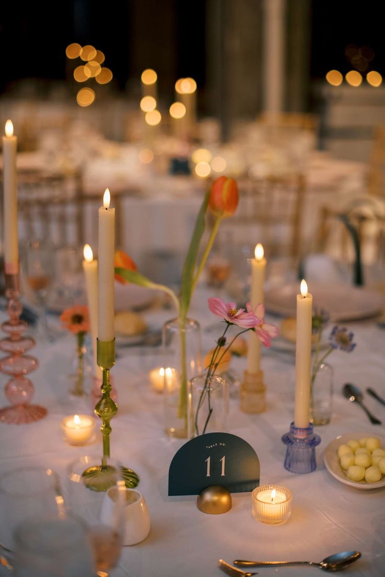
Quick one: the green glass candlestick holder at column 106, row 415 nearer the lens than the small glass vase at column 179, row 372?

Yes.

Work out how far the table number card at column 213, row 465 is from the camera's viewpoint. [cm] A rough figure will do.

About 138 centimetres.

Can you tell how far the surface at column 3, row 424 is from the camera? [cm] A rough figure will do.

Close to 160 centimetres.

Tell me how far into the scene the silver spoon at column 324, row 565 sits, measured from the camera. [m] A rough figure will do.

The depth is 1.25 metres.

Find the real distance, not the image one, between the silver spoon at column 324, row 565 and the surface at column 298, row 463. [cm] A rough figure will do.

Approximately 22 centimetres.

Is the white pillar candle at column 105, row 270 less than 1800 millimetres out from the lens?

Yes.

